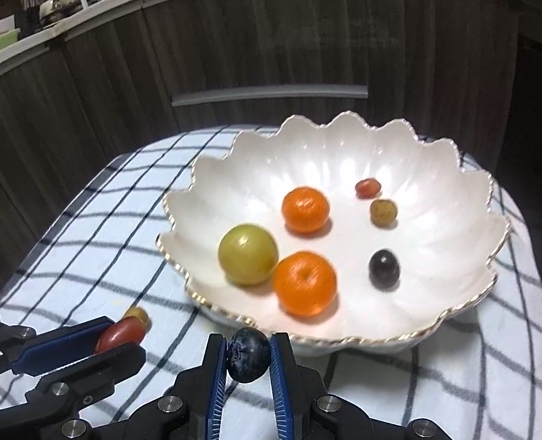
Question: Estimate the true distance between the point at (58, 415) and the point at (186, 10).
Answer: approx. 932 mm

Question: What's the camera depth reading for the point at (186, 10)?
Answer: approx. 725 mm

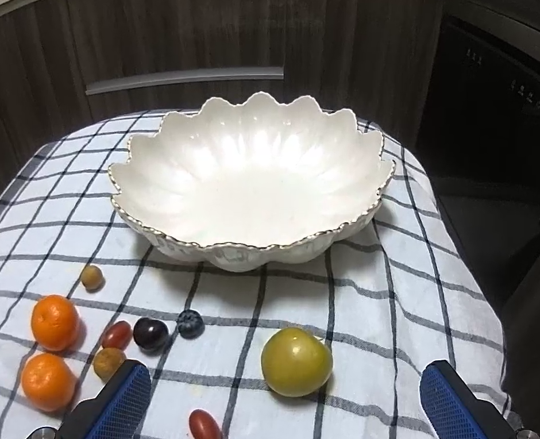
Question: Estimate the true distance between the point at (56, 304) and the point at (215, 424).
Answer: approx. 162 mm

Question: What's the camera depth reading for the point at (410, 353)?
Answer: approx. 234 mm

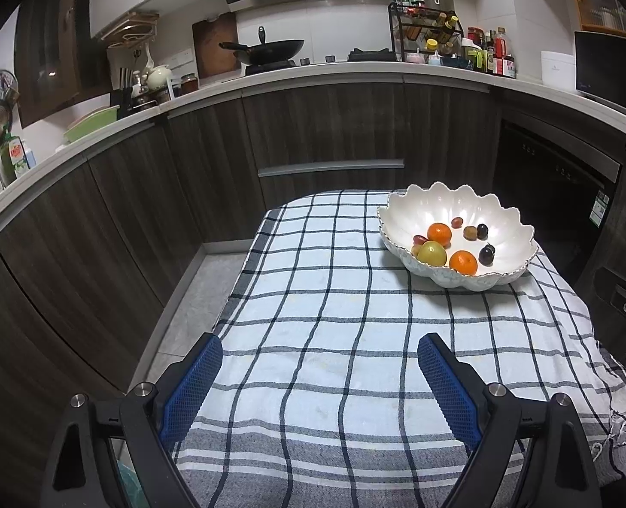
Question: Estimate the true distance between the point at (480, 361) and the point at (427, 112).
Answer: approx. 895 mm

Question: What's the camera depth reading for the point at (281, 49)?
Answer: approx. 888 mm

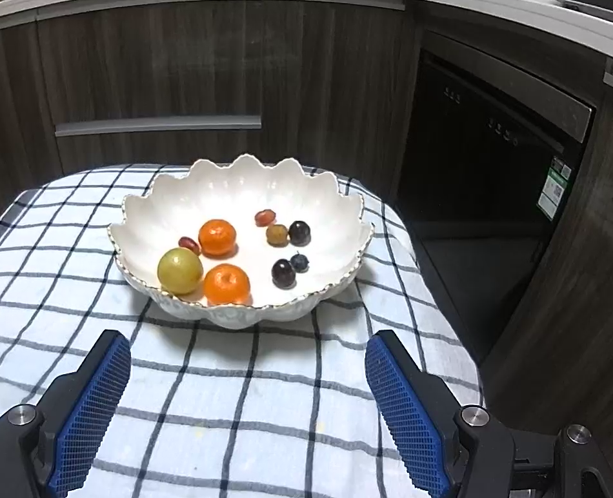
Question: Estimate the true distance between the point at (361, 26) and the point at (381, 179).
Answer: approx. 455 mm

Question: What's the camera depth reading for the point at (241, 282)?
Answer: approx. 380 mm

